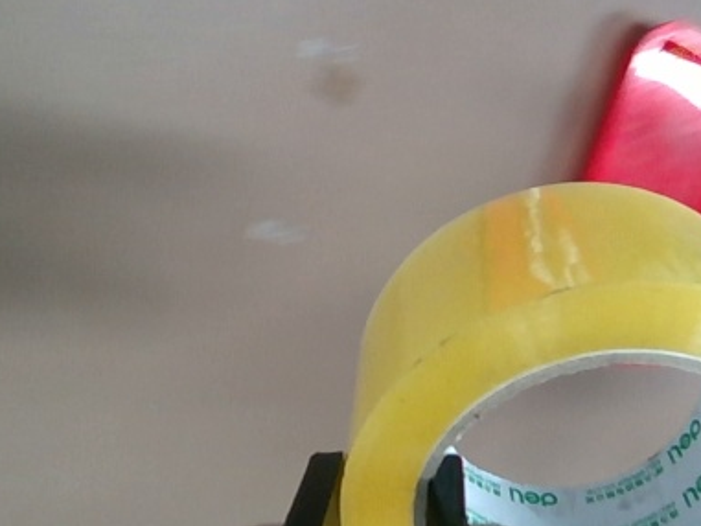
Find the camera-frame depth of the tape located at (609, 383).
Roughly 80.5 cm.
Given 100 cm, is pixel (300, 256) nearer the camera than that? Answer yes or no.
yes
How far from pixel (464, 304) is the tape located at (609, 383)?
Approximately 74.0 cm.
